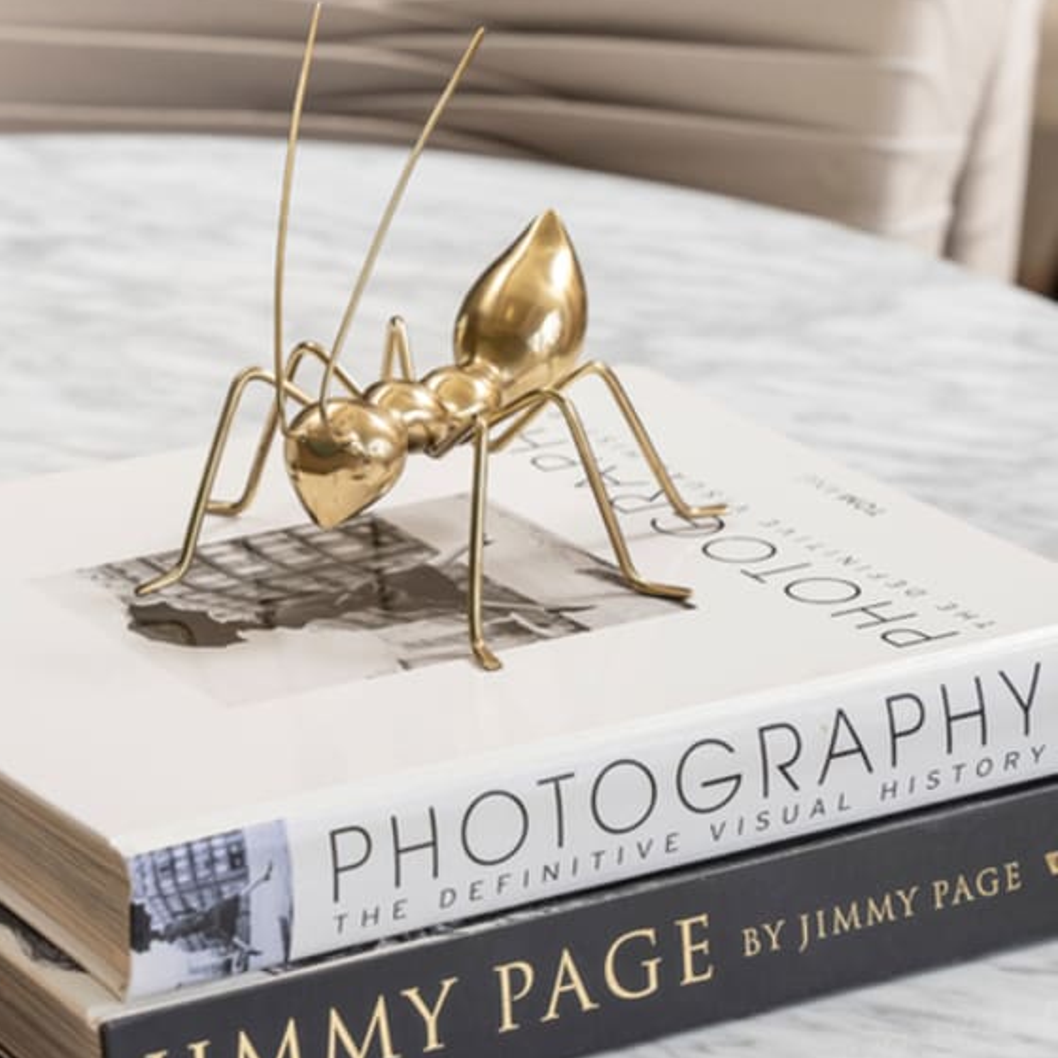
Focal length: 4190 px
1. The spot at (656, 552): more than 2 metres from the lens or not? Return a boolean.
False
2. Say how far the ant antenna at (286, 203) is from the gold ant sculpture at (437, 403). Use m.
About 0.073 metres
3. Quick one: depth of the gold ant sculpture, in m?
About 1.089 metres
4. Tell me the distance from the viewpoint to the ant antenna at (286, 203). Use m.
About 1.054 metres
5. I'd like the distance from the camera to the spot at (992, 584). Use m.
About 1.071 metres
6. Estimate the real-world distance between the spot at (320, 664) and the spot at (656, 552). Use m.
About 0.119 metres
